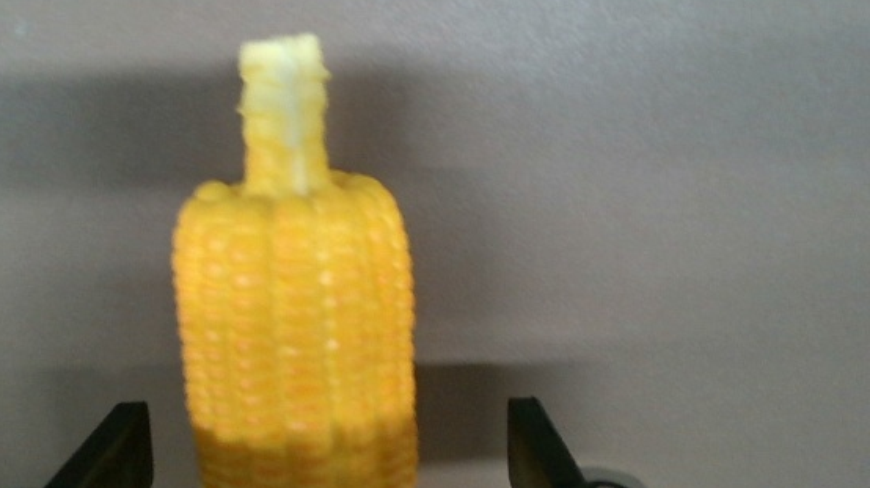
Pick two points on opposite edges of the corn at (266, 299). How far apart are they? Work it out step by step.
Actual size ≈ 5.0 cm
Edge pixels: (176, 303), (411, 295)
Apparent size = sqrt((411 - 176)^2 + (303 - 295)^2) = 235 px
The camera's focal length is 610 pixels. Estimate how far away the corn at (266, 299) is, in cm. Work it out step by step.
Distance from the camera = focal length * actual size / apparent size = 610 * 5.0 / 235 = 13.0 cm
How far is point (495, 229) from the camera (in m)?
0.15
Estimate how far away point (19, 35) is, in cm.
14.7
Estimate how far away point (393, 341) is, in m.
0.13
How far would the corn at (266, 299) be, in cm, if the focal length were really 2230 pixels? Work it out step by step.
Distance from the camera = focal length * actual size / apparent size = 2230 * 5.0 / 235 = 47.4 cm
